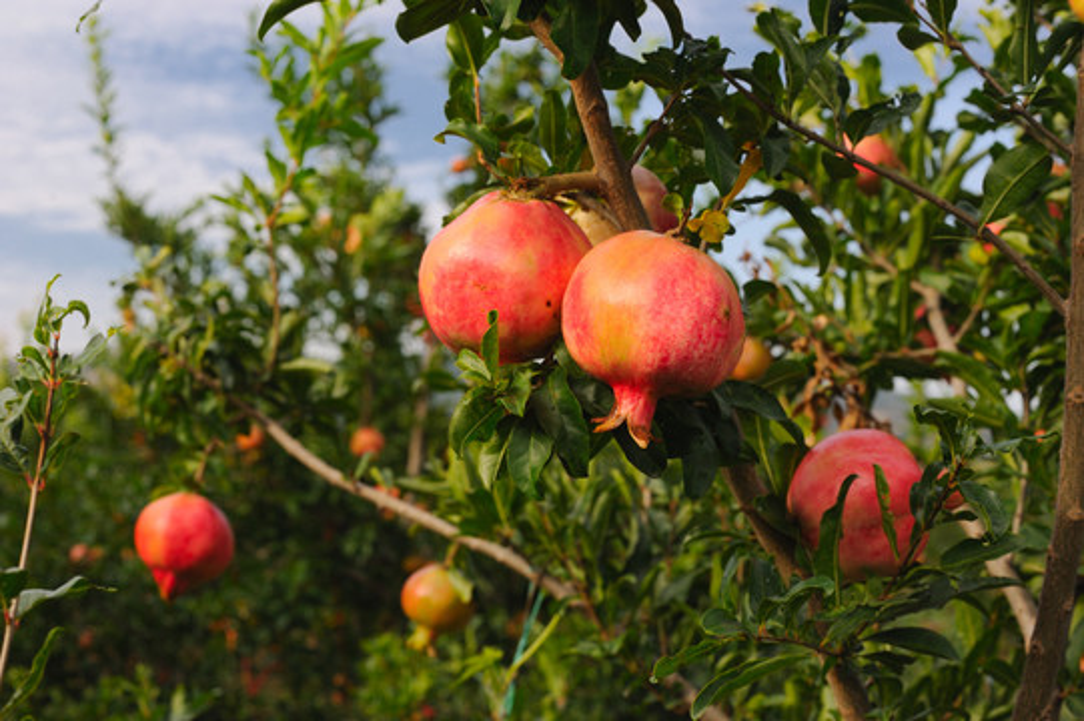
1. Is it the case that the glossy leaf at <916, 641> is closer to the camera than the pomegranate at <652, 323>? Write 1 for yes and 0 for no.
0
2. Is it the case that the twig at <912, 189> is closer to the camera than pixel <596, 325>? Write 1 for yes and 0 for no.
0
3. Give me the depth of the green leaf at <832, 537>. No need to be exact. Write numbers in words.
Seventy-one centimetres
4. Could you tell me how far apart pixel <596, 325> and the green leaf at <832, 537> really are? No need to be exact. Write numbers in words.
Eighteen centimetres
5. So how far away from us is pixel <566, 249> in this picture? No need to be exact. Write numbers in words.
Sixty-seven centimetres
